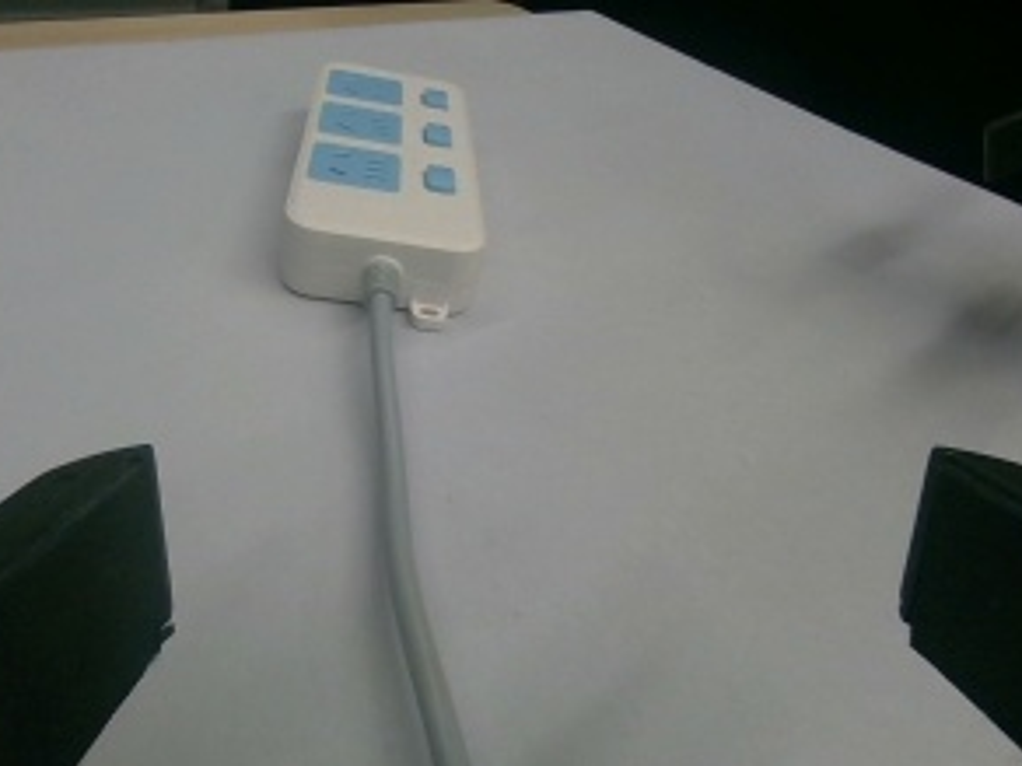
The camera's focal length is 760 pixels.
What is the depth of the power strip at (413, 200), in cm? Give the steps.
Physical size ≈ 7.1 cm
Endpoints: (292, 176), (481, 214)
Size in pixels = √((481 − 292)² + (214 − 176)²) = 193 px
Distance from the camera = focal length × physical size ÷ size in pixels = 760 × 7.1 ÷ 193 = 28.0 cm
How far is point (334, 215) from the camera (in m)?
0.263
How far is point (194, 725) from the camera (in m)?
0.159
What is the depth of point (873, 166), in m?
0.503
